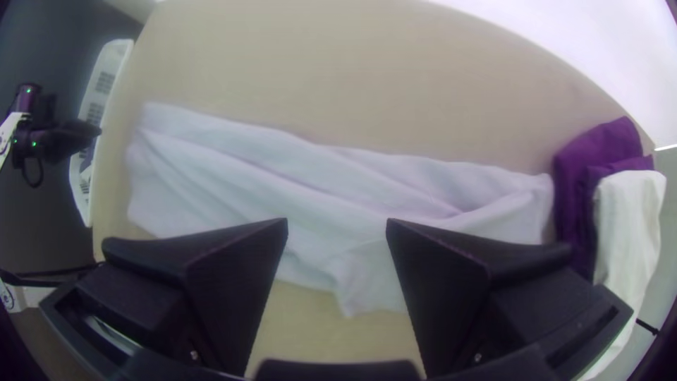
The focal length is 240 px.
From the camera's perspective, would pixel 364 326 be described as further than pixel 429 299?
Yes

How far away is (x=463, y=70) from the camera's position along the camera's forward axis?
0.237 metres

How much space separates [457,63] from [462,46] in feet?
0.089

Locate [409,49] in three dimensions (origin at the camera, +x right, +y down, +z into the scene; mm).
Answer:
(82, -131, 252)

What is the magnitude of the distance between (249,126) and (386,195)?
0.600ft

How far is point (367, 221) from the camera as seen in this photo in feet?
0.785

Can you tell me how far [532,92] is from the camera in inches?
8.50

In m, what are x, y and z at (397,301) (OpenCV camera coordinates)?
(0.065, 0.156, 0.233)

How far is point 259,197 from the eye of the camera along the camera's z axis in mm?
273

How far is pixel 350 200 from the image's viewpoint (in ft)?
0.819

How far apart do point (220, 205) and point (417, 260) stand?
0.908 feet

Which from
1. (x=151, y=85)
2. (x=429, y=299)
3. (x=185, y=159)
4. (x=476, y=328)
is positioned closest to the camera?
(x=476, y=328)

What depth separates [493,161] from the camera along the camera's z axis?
22.4 cm

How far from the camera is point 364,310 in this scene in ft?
0.786

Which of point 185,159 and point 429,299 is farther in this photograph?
point 185,159

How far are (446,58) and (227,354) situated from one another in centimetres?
30.6

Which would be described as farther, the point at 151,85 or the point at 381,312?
the point at 151,85

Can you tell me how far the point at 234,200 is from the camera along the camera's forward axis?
0.280m

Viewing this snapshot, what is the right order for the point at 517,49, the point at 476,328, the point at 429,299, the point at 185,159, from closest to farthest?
the point at 476,328 → the point at 429,299 → the point at 517,49 → the point at 185,159

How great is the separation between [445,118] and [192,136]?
0.327 meters

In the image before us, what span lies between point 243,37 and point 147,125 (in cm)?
24.6

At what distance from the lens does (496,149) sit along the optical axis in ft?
0.736

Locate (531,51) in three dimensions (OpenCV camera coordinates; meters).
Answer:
(0.252, -0.145, 0.217)
